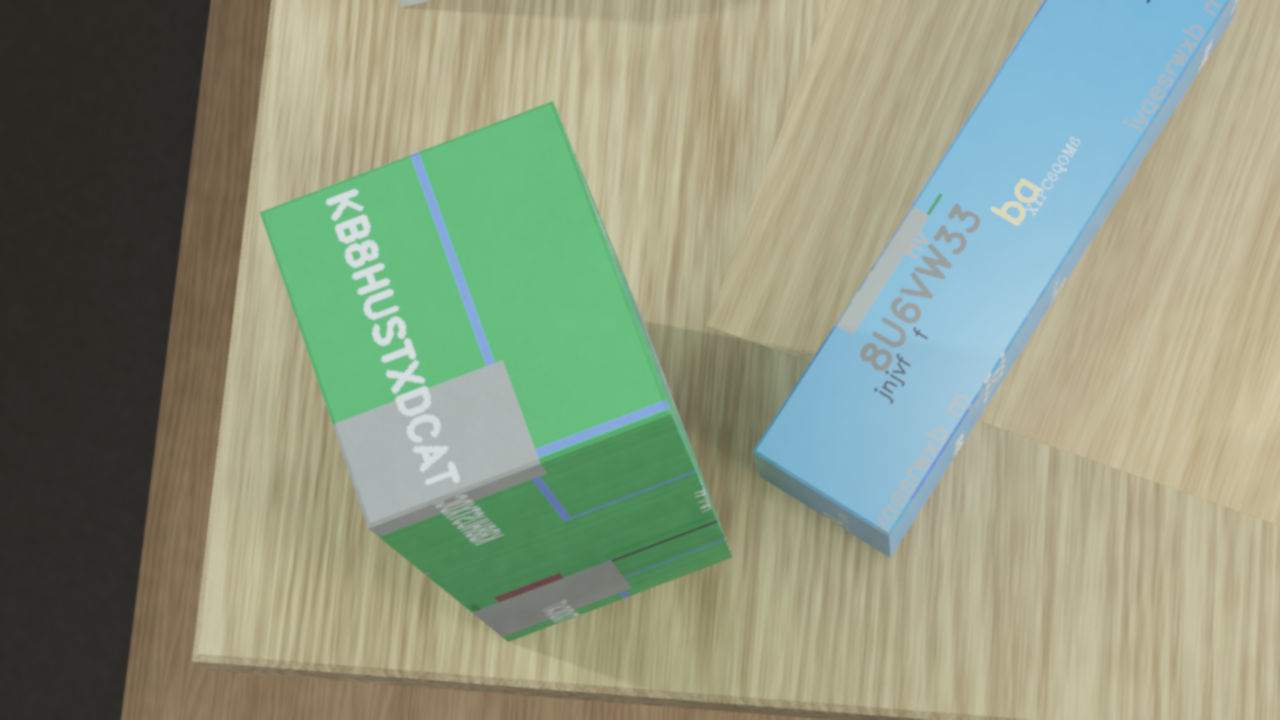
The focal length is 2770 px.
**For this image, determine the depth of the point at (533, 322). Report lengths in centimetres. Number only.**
56.6

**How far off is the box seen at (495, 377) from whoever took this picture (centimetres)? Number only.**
56.4

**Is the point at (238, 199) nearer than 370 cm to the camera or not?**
Yes

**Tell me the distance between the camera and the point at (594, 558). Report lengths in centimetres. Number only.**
68.3

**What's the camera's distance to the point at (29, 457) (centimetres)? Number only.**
131.3

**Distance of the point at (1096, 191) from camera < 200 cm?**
Yes

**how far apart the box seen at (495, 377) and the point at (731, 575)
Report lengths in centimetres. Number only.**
20.6

